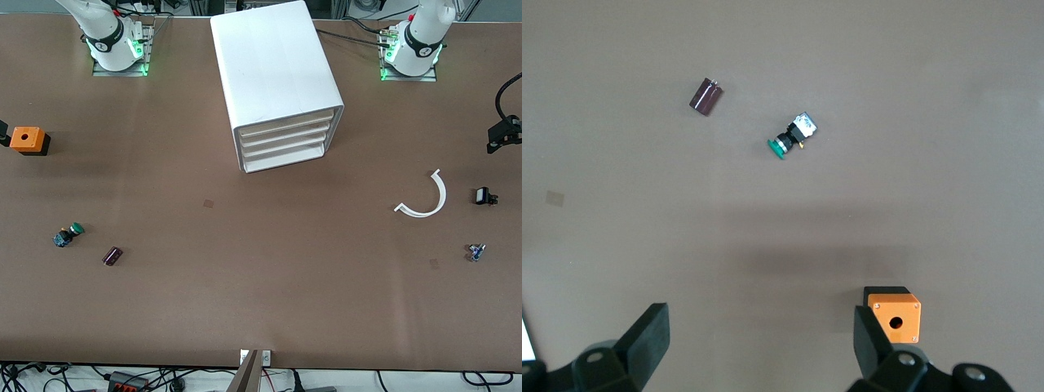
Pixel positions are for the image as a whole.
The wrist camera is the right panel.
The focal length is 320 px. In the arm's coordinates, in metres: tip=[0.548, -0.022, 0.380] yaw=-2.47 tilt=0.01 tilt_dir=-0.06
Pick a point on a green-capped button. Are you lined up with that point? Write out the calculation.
Green-capped button: at (791, 137)
Going straight down, the gripper lands at: (778, 207)
Offset right in the image ≈ 0.024 m
Offset up in the image ≈ 0.116 m
Image right, in the arm's axes = (cos(yaw), sin(yaw)) = (cos(-2.47), sin(-2.47)) = (-0.783, -0.622)
Image up, in the arm's axes = (-sin(yaw), cos(yaw)) = (0.622, -0.783)
Move = offset right × image right + offset up × image up = 0.024 × (-0.783, -0.622) + 0.116 × (0.622, -0.783) = (0.053, -0.106) m
Target = tip + move = (0.548, -0.022) + (0.053, -0.106) = (0.601, -0.128) m
Length of the move = √(0.053² + (-0.106)²) = 0.119 m
Lined up (within 0.02 m)? 0.119 ≥ 0.02, so no
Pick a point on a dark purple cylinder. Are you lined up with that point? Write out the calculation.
Dark purple cylinder: at (705, 97)
Going straight down, the gripper lands at: (778, 207)
Offset right in the image ≈ -0.110 m
Offset up in the image ≈ 0.180 m
Image right, in the arm's axes = (cos(yaw), sin(yaw)) = (cos(-2.47), sin(-2.47)) = (-0.783, -0.622)
Image up, in the arm's axes = (-sin(yaw), cos(yaw)) = (0.622, -0.783)
Move = offset right × image right + offset up × image up = -0.110 × (-0.783, -0.622) + 0.180 × (0.622, -0.783) = (0.198, -0.073) m
Target = tip + move = (0.548, -0.022) + (0.198, -0.073) = (0.746, -0.095) m
Length of the move = √(0.198² + (-0.073)²) = 0.211 m
Lined up (within 0.02 m)? 0.211 ≥ 0.02, so no
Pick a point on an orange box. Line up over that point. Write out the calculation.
Orange box: at (895, 315)
Going straight down, the gripper lands at: (778, 207)
Offset right in the image ≈ 0.187 m
Offset up in the image ≈ -0.172 m
Image right, in the arm's axes = (cos(yaw), sin(yaw)) = (cos(-2.47), sin(-2.47)) = (-0.783, -0.622)
Image up, in the arm's axes = (-sin(yaw), cos(yaw)) = (0.622, -0.783)
Move = offset right × image right + offset up × image up = 0.187 × (-0.783, -0.622) + (-0.172) × (0.622, -0.783) = (-0.253, 0.018) m
Target = tip + move = (0.548, -0.022) + (-0.253, 0.018) = (0.295, -0.004) m
Length of the move = √((-0.253)² + 0.018²) = 0.254 m
Lined up to begin with (within 0.02 m)? 0.254 ≥ 0.02, so no
